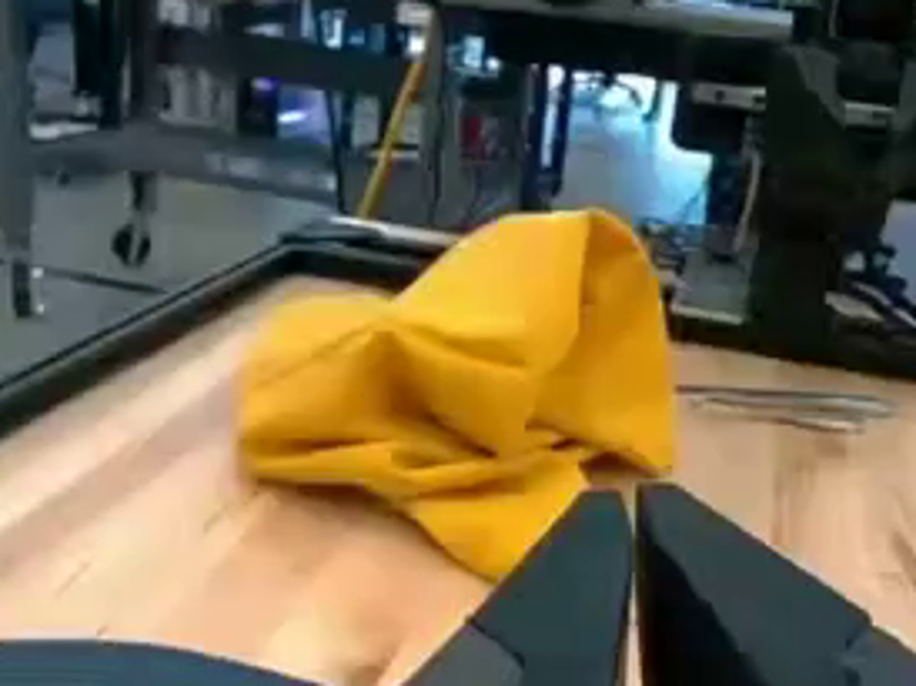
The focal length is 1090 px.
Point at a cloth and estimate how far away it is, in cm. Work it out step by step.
Position in the image: (439, 396)
Endpoints: (291, 482), (666, 331)
Size in the image = sqrt((666 - 291)^2 + (482 - 331)^2) = 404 px
True size ≈ 20.5 cm
Distance from the camera = focal length * true size / size in the image = 1090 * 20.5 / 404 = 55.3 cm
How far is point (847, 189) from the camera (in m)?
0.707
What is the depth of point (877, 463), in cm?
63.5
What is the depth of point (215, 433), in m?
0.567
